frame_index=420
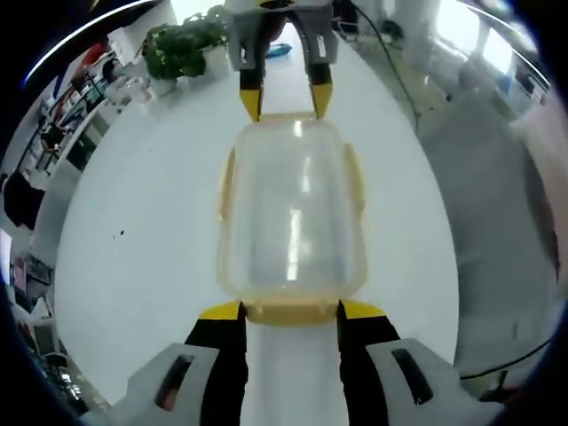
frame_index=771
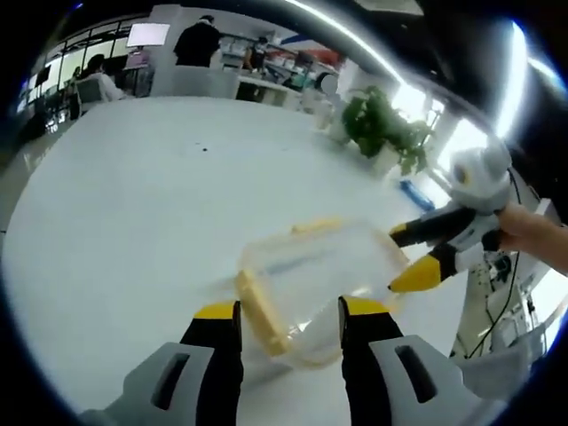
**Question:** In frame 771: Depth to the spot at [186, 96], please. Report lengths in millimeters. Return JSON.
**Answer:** {"estimate_mm": 671}

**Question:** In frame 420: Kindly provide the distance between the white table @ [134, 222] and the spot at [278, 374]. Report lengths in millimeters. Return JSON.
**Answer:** {"estimate_mm": 351}

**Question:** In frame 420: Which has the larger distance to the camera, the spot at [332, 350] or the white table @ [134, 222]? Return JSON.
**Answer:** {"estimate": "white table @ [134, 222]"}

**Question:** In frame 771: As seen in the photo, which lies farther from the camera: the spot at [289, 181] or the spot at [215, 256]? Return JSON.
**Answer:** {"estimate": "spot at [289, 181]"}

